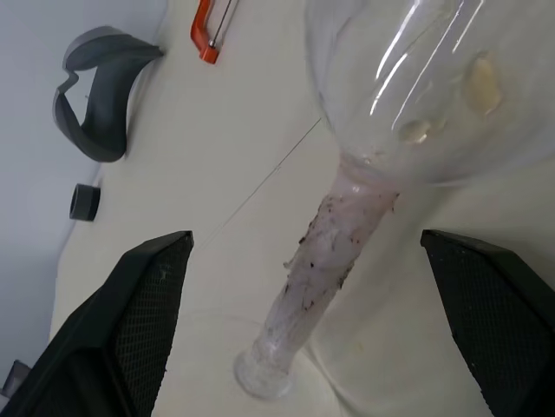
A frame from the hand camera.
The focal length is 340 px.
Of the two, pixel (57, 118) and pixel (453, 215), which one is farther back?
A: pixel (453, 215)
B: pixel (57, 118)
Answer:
B: pixel (57, 118)
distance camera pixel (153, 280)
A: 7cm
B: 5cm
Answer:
A: 7cm
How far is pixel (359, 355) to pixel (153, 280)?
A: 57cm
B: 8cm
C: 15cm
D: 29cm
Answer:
B: 8cm
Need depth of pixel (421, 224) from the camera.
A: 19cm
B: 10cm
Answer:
B: 10cm
